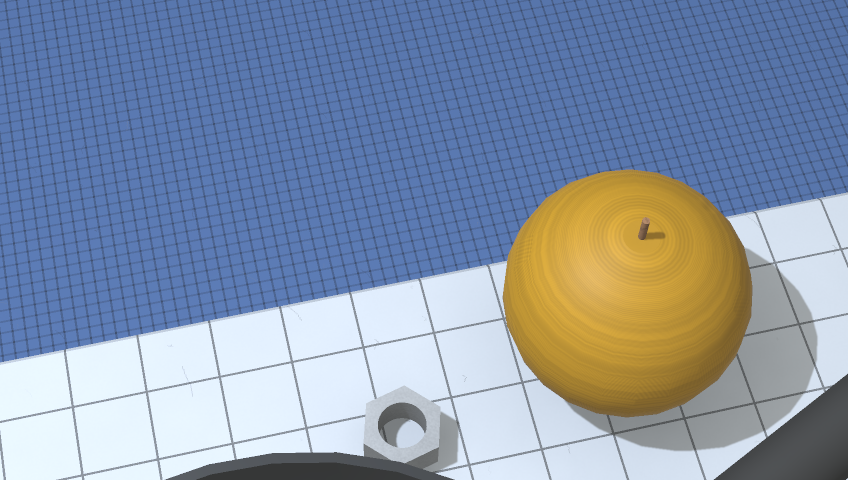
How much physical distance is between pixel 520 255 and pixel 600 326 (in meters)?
0.040

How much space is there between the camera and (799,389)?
1.911 ft

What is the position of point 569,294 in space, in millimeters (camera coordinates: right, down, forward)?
(46, 17, 522)

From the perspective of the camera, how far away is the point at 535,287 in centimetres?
53.1

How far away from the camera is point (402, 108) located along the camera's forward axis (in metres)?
1.554

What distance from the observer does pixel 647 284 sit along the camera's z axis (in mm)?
517

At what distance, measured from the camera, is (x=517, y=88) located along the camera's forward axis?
1.568 metres

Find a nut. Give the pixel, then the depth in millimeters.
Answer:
[407, 409], 567 millimeters

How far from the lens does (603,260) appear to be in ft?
1.707

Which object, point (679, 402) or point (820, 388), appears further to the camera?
point (820, 388)

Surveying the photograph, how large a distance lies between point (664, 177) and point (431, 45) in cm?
105.8

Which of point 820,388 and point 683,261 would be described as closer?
point 683,261

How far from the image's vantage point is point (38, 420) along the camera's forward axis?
0.571 meters

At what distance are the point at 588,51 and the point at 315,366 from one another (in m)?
1.052

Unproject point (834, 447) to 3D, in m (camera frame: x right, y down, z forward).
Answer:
(0.109, 0.055, 0.435)

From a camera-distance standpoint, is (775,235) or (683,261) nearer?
(683,261)

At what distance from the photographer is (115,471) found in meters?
0.563

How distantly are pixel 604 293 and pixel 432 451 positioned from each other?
0.086 m
